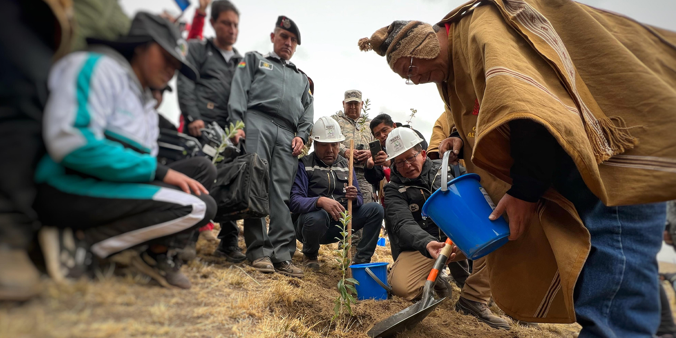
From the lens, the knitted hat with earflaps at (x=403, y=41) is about 1.38 m away.
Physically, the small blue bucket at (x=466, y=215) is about 0.30 m in length.
